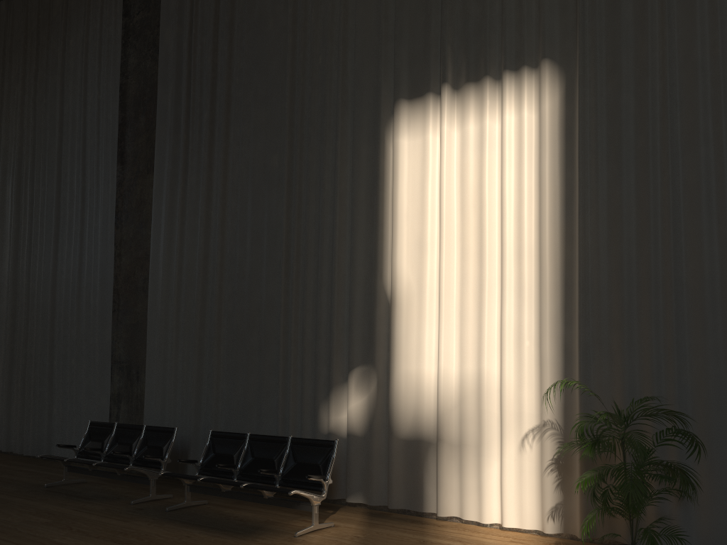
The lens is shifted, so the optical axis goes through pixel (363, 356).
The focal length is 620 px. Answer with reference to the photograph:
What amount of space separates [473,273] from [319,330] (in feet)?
6.43

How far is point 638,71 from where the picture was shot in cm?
540

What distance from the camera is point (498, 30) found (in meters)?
6.20

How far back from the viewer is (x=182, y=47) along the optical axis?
29.3ft

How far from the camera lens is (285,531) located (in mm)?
5812

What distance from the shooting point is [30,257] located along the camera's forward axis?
1101 cm

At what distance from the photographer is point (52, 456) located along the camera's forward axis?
7.77 meters

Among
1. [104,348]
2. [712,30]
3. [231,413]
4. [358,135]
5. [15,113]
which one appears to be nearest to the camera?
[712,30]

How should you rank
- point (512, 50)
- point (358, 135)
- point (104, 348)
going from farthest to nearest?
point (104, 348)
point (358, 135)
point (512, 50)

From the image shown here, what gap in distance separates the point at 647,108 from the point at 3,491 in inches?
319

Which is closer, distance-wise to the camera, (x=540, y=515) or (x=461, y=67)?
(x=540, y=515)

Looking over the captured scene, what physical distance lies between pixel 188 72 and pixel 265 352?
425cm

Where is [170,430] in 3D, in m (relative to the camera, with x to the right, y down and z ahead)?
(-2.31, 0.88, 7.49)

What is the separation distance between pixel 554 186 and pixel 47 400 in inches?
340

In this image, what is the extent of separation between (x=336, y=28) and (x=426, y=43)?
135cm

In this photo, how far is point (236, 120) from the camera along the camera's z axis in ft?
26.8

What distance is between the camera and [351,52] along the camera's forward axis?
7.22 metres

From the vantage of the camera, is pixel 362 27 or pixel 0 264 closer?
pixel 362 27

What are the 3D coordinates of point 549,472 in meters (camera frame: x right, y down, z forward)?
(1.68, 1.04, 5.61)

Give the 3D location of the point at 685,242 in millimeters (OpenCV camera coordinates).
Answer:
(2645, -941, 5126)

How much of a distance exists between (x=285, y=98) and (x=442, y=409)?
4.40 metres

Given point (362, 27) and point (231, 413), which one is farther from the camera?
point (231, 413)

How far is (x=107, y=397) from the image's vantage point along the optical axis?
955cm
